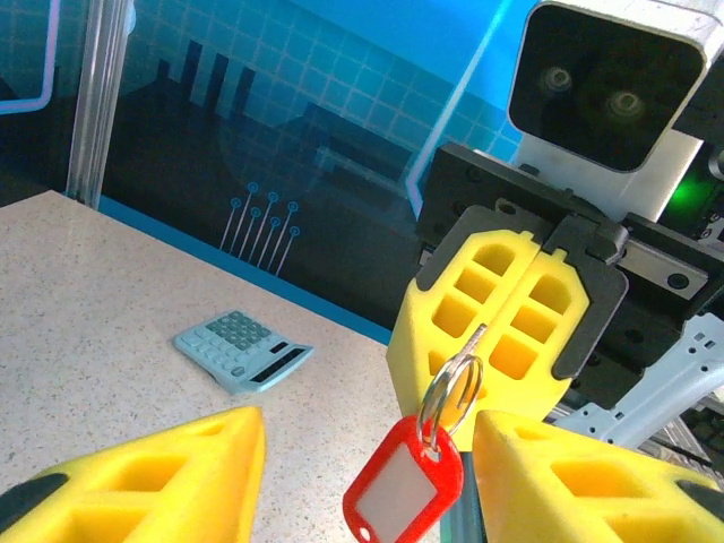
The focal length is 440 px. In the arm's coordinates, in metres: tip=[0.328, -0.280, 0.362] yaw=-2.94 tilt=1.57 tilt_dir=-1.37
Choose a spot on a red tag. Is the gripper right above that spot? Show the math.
Red tag: pixel (405, 489)
Where the gripper would land: below the picture
Gap right in the picture ≈ 0.017 m
Gap up in the picture ≈ 0.002 m
Picture right, in the arm's axes = (cos(yaw), sin(yaw)) = (cos(-2.94), sin(-2.94)) = (-0.980, -0.200)
Picture up, in the arm's axes = (-sin(yaw), cos(yaw)) = (0.200, -0.980)
Move = gap right * picture right + gap up * picture up = 0.017 * (-0.980, -0.200) + 0.002 * (0.200, -0.980) = (-0.016, -0.005) m
Goal = tip + move = (0.328, -0.280) + (-0.016, -0.005) = (0.312, -0.285) m
Length of the move = sqrt((-0.016)^2 + (-0.005)^2) = 0.017 m
Lined up (within 0.02 m)? 0.017 < 0.02, so yes
